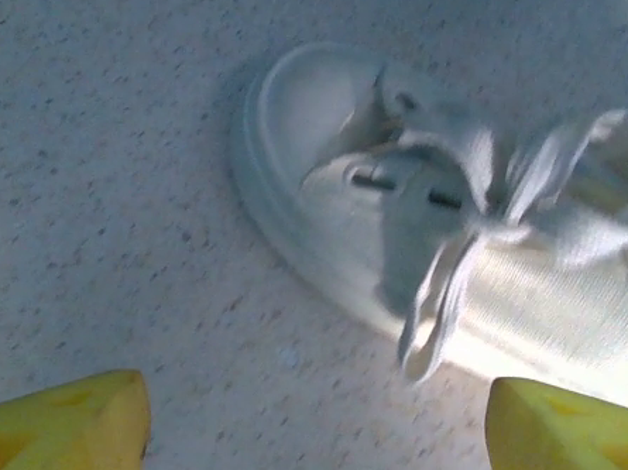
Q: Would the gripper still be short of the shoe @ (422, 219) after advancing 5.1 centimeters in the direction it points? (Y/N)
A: Y
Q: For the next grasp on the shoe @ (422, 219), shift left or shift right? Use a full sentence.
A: To bring the tool in line with the shoe @ (422, 219), nudge it right.
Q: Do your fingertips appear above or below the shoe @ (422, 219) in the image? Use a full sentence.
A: In the image, the fingertips are below the shoe @ (422, 219).
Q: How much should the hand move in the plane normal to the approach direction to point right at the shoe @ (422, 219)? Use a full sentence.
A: The in-plane displacement from the gripper axis to the shoe @ (422, 219) amounts to 3.7 centimeters right and 2.2 centimeters down.
